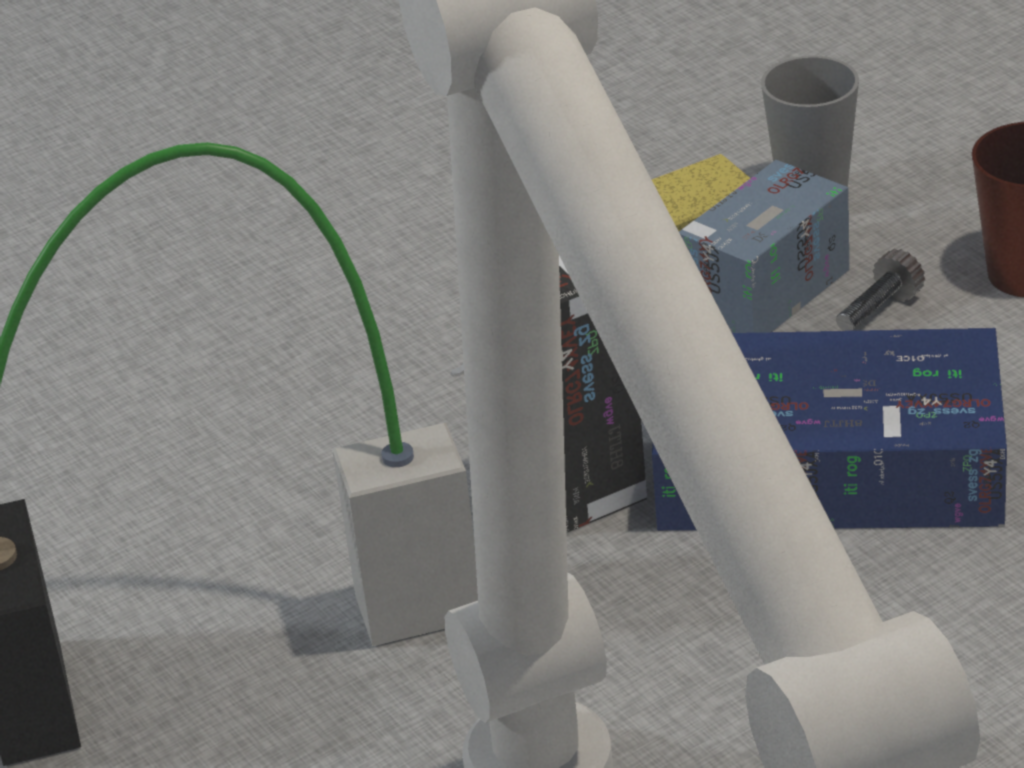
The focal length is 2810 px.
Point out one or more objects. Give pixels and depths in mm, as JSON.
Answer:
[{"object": "box", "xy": [771, 246], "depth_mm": 2068}, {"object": "bolt", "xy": [890, 283], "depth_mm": 2108}]

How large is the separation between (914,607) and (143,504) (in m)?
0.555

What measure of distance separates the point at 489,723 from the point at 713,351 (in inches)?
20.80

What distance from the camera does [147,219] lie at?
7.576 ft

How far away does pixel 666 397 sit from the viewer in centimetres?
124.9

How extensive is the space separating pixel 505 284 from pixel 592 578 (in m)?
0.499

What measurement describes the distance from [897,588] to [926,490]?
7.3 cm

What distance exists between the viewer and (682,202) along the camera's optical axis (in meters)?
2.200

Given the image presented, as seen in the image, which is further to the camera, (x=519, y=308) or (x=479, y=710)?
(x=479, y=710)

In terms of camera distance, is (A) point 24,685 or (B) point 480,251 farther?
(A) point 24,685

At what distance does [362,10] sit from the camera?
2.555 metres

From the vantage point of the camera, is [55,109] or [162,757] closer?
[162,757]

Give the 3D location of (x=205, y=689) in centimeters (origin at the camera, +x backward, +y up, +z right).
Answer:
(-185.3, -20.1, -20.2)

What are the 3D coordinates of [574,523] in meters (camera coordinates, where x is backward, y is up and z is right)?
(-1.946, -0.097, 0.043)

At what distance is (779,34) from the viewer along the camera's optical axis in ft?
8.066

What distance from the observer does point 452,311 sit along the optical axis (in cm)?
216.9

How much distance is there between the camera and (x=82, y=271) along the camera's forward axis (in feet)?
7.404

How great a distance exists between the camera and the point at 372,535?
1.815m
